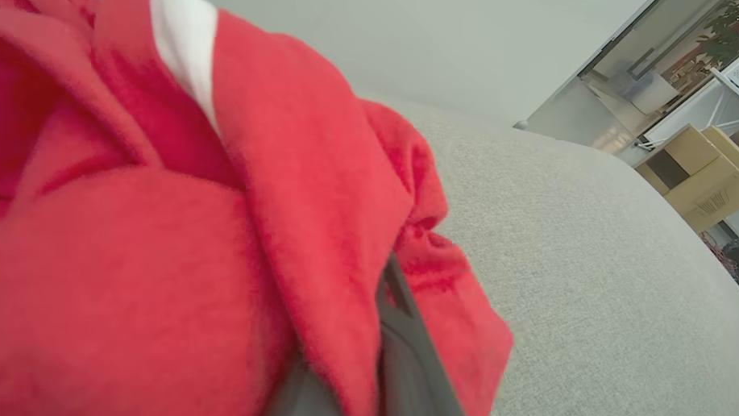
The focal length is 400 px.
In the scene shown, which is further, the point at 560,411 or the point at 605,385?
the point at 605,385

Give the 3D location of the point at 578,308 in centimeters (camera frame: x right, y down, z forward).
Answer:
(15.9, 7.7, 30.6)

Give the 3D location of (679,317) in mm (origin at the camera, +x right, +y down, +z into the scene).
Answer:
(316, 111, 409)

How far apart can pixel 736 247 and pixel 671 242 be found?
249.4 cm

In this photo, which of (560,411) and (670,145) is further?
(670,145)

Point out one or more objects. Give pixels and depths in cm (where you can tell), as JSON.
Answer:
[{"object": "red clothing", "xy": [76, 255]}, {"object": "seat", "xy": [599, 297], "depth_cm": 33.5}]

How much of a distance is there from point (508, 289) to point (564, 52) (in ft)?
2.57

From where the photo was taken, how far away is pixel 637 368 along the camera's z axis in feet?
0.98

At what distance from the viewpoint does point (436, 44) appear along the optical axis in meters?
0.70

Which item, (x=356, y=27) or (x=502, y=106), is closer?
(x=356, y=27)

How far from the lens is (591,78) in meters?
3.99

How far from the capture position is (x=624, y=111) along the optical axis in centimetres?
383.5

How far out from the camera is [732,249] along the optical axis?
236.5 centimetres

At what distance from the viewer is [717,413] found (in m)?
0.33

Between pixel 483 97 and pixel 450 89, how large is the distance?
107 mm

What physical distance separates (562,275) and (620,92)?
4693 mm

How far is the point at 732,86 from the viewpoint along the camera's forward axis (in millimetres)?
2654

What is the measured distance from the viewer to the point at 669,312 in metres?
0.40
